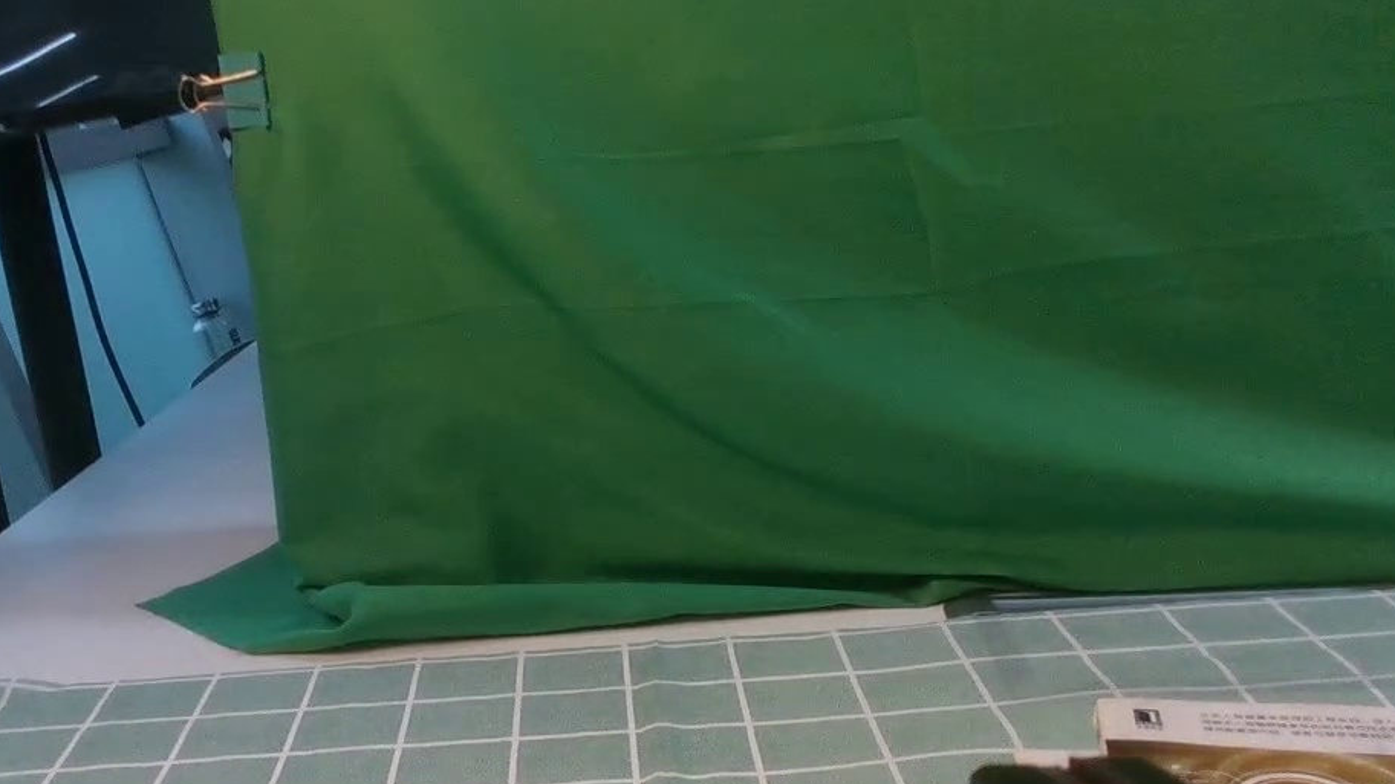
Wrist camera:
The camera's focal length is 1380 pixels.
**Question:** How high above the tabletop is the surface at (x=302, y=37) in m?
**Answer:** Around 0.274 metres

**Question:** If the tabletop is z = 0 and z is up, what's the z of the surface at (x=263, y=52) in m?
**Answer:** Around 0.270 metres

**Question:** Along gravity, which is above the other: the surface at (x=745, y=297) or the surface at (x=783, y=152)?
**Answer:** The surface at (x=783, y=152)

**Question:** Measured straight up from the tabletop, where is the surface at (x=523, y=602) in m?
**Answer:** Around 0.000 metres

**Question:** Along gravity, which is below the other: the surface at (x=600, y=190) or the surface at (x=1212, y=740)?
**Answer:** The surface at (x=1212, y=740)

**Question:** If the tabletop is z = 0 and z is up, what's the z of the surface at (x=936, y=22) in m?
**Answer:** Around 0.239 metres

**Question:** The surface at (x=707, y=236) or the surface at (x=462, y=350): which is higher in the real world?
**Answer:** The surface at (x=707, y=236)

